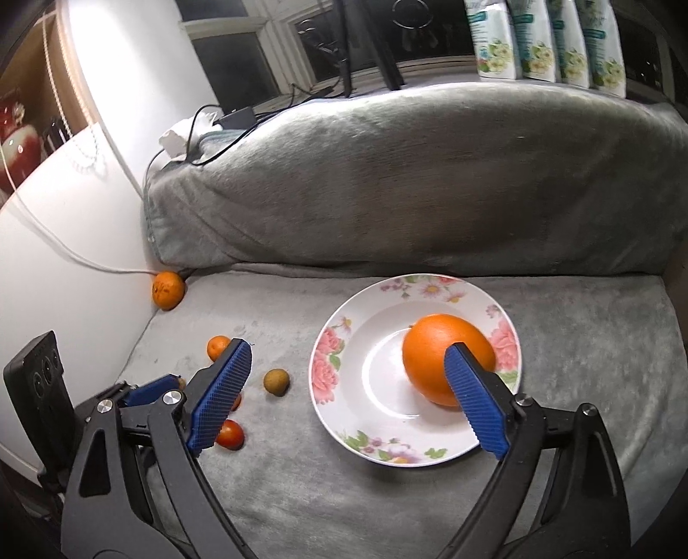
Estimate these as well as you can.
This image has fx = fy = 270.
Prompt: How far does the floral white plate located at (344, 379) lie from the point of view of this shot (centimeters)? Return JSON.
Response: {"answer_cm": 22.2}

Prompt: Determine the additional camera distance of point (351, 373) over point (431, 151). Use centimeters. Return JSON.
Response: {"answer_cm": 3.8}

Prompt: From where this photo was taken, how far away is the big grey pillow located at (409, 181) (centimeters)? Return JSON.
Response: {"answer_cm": 21.4}

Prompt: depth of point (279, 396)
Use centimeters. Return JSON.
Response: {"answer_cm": 24.3}

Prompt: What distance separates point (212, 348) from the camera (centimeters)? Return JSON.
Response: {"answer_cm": 28.2}

